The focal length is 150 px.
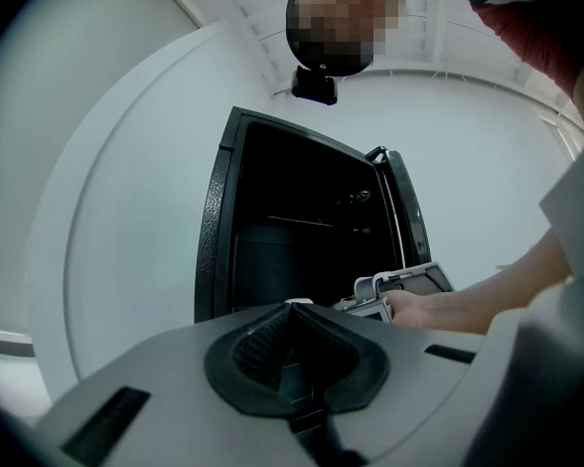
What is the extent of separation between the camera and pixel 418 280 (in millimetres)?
151

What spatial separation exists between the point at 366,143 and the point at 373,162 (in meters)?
0.843

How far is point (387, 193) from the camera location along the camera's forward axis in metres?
0.336

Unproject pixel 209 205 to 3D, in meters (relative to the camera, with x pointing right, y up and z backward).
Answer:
(-0.104, 0.035, -0.172)

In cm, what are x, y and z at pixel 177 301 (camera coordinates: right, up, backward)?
(-38.5, -23.2, -40.8)

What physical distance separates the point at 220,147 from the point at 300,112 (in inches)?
57.90

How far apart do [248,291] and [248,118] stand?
47.7 centimetres

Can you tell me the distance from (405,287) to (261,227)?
0.464 metres

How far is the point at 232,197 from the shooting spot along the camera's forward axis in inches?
7.35

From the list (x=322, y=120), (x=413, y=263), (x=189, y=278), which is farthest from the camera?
(x=322, y=120)

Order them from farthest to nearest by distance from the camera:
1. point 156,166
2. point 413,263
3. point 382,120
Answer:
point 382,120, point 156,166, point 413,263

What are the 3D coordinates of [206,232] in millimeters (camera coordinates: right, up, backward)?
(-102, 2, -164)

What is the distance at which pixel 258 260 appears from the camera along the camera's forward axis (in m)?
0.507

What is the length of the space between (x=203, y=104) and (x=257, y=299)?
2.867 ft

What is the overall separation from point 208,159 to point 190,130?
146 millimetres

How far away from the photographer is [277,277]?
0.517m

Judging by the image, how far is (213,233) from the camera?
16.7 centimetres

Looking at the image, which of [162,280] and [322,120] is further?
[322,120]

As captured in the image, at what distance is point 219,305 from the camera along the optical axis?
0.151 metres

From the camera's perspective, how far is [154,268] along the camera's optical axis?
35.5 centimetres

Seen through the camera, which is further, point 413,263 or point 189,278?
point 189,278

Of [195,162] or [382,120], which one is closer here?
[195,162]

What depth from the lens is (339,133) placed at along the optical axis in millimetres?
1054
